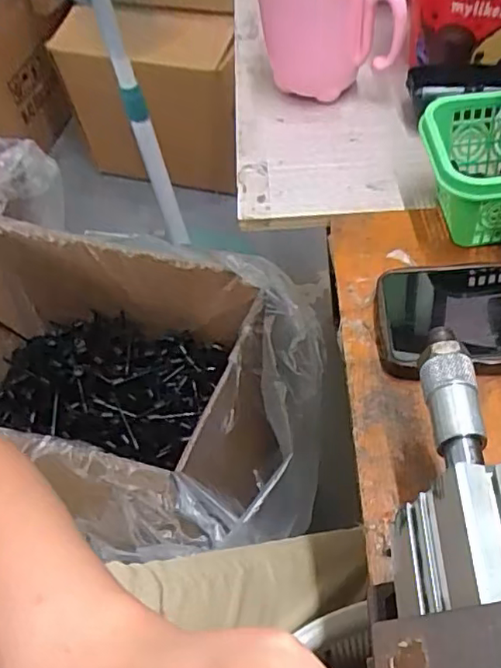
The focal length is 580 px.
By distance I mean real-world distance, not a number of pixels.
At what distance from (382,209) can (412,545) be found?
0.288 metres

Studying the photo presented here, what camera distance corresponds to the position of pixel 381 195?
445mm

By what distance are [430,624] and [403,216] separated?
324 mm

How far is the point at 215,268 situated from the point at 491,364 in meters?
0.527

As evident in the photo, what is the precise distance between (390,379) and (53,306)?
773mm

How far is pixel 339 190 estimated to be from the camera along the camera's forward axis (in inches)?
17.89

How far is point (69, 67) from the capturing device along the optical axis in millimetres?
1593

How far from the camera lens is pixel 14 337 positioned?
3.308 ft

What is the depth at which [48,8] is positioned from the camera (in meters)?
1.955

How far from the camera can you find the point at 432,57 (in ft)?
1.693

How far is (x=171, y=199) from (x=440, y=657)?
47.48 inches

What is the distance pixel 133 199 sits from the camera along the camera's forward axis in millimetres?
1740

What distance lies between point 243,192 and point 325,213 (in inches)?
2.60

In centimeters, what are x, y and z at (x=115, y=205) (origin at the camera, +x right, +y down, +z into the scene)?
(-31.6, -29.7, 172.2)

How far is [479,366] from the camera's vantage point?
322 millimetres

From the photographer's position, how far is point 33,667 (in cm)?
18.0

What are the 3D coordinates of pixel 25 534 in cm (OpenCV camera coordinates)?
(-8.7, 8.3, 24.2)

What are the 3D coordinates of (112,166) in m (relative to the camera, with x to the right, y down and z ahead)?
(-0.328, -0.402, 1.782)
